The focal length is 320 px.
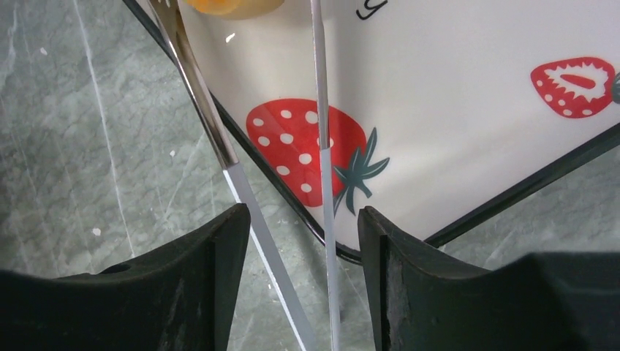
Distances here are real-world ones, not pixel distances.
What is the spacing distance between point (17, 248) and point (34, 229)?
1.12 inches

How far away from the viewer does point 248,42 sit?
18.1 centimetres

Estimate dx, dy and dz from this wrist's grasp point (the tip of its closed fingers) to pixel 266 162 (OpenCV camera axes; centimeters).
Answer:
(-2.3, -2.5, 3.9)

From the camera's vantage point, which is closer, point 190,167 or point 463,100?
point 463,100

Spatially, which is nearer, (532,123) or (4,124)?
(532,123)

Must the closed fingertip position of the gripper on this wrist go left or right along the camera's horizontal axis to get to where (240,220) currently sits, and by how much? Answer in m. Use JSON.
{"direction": "left", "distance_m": 0.027}

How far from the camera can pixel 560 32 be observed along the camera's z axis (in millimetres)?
157

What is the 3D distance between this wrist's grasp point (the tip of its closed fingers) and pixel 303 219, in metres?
0.048

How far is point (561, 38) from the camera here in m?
0.157

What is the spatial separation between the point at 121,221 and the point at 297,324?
5.91 inches

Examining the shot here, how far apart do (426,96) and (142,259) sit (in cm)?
15.6

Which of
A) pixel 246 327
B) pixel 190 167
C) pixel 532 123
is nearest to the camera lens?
pixel 532 123

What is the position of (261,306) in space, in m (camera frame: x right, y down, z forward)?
(-0.040, 0.098, 0.235)

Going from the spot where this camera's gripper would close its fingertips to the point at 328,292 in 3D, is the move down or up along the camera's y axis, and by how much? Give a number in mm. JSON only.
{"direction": "down", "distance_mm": 63}

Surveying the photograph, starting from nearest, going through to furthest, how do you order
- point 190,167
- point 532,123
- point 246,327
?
point 532,123 < point 190,167 < point 246,327

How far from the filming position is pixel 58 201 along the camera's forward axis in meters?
0.241

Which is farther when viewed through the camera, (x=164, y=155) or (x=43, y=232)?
(x=43, y=232)

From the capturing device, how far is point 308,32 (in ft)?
0.573

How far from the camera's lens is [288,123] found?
19.1 cm

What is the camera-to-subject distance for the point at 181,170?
21.5cm

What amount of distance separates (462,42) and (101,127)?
233 mm

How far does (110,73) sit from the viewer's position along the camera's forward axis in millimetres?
204

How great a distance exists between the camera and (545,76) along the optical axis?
0.533 feet

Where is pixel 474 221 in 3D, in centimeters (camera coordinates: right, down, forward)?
(9.1, 2.7, 18.1)

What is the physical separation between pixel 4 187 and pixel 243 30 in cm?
23.2

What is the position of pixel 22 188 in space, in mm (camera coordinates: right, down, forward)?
(-227, 11, 243)

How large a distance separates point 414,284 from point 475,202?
0.460 ft
